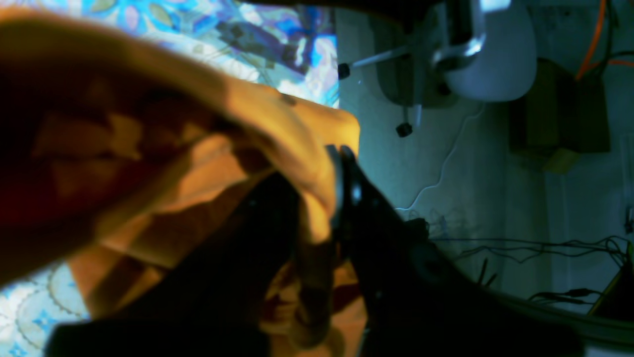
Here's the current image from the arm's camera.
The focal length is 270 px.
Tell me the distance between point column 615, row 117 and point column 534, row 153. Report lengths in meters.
~0.485 m
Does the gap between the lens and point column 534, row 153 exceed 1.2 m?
Yes
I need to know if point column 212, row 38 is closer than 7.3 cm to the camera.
No
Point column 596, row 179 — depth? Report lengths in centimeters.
~169.6 cm
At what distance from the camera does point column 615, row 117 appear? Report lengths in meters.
~1.617 m
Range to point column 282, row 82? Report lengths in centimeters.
~20.6 cm
